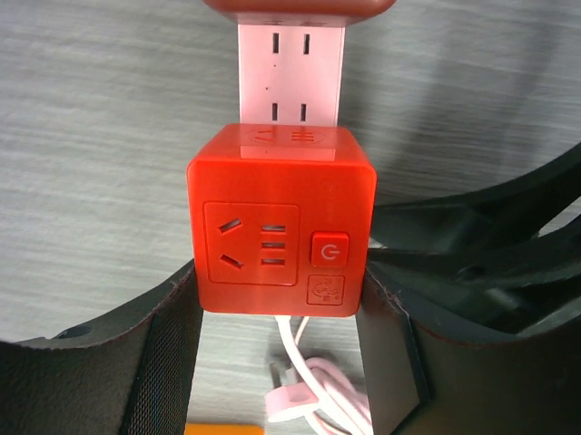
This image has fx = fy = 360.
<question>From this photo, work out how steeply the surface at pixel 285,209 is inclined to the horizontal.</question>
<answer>3°</answer>
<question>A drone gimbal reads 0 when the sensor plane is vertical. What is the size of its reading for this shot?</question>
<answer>66°</answer>
